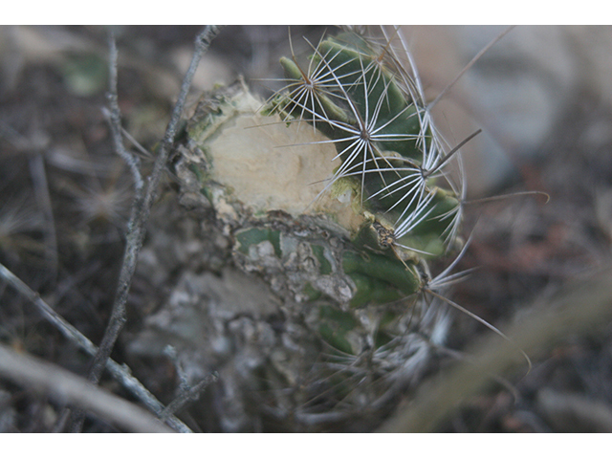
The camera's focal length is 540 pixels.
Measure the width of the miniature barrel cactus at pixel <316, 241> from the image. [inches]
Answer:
~2.8 inches
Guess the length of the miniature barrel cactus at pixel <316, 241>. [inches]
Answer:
~4.1 inches
